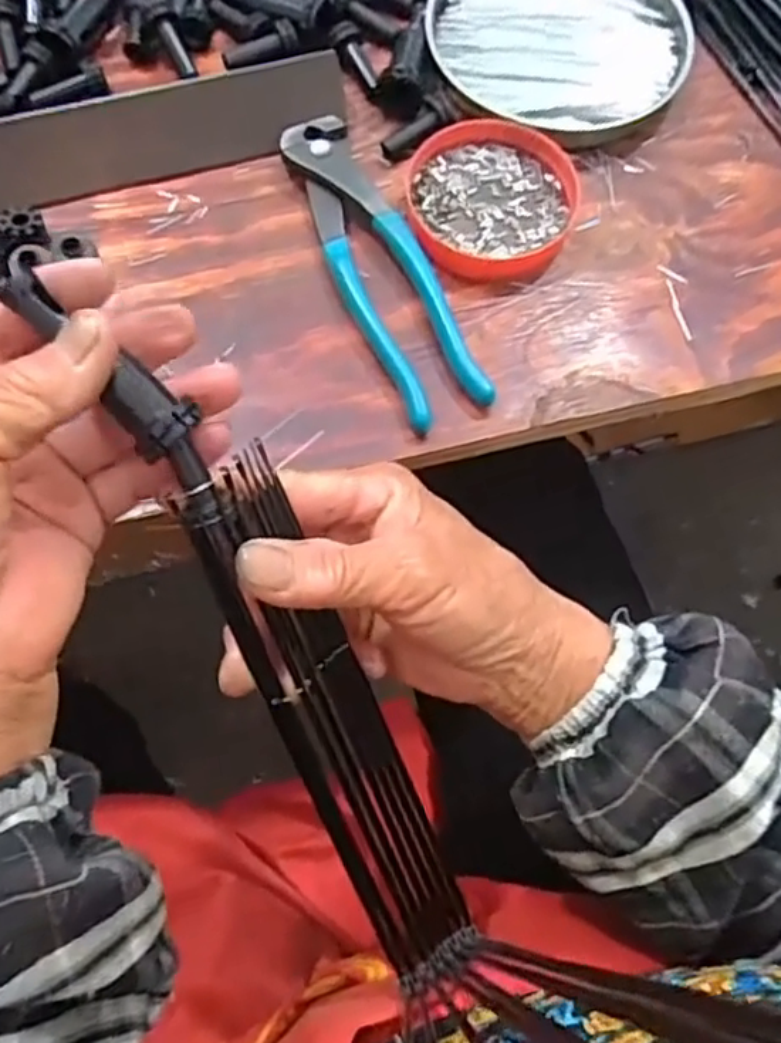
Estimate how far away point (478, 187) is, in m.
0.376
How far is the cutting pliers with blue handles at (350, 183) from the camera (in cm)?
37.1
